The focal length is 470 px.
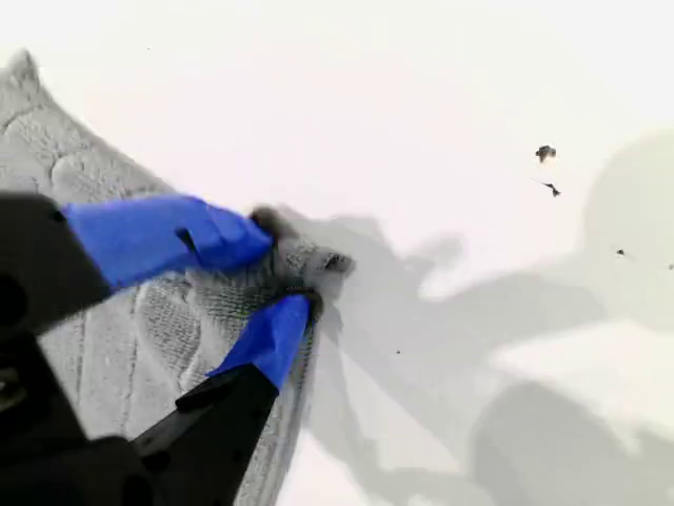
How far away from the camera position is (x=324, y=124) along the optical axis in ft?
0.428

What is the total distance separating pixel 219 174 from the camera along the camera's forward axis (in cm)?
14.7

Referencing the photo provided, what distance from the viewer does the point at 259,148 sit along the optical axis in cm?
14.0

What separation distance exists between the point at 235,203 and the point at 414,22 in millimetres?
72

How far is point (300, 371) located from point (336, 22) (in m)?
0.101

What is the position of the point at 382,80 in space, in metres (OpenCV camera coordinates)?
(0.011, -0.043, 0.121)

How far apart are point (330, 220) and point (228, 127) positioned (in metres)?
0.043

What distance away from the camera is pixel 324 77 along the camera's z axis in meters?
0.127

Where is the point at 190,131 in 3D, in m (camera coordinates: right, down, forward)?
(-0.047, -0.038, 0.149)

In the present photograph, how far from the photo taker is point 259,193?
14.3cm

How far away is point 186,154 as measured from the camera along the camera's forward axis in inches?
5.94

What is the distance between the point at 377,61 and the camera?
120 mm

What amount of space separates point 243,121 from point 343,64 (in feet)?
0.116

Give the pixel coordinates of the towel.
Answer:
(116, 348)

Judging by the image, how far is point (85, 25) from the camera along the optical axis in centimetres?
15.9
